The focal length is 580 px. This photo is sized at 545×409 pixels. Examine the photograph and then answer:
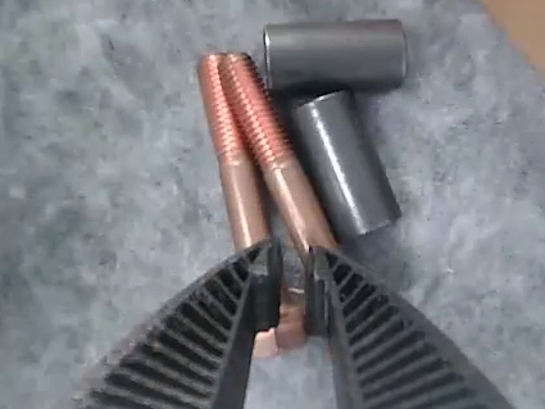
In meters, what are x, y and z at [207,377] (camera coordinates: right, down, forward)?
(-0.010, 0.026, 0.091)

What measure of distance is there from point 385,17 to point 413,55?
0.013 metres

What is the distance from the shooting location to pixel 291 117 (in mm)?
143

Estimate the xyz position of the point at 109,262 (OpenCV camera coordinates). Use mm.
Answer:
(-38, 14, 145)

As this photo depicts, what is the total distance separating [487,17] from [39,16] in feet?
0.378

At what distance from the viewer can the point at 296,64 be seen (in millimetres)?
134

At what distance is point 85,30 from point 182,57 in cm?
2.5

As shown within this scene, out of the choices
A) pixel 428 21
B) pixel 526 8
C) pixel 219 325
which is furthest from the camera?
pixel 428 21

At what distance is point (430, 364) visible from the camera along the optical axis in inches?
3.55

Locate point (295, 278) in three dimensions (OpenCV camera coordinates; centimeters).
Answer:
(0.6, 1.8, 14.2)

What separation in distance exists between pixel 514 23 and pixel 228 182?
0.262ft

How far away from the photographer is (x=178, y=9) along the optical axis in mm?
150

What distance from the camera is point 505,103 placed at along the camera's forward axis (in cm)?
14.3

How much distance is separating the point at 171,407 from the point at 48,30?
107mm

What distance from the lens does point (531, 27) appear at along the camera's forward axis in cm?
13.0

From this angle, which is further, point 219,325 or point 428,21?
point 428,21

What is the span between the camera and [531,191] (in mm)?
141

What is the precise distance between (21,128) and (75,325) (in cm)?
4.9

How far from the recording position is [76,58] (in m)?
0.150

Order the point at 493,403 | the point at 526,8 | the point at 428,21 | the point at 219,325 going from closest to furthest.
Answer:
the point at 493,403
the point at 219,325
the point at 526,8
the point at 428,21

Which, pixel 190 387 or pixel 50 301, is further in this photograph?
pixel 50 301

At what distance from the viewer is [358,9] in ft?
0.484

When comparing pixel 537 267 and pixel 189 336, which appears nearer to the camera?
pixel 189 336
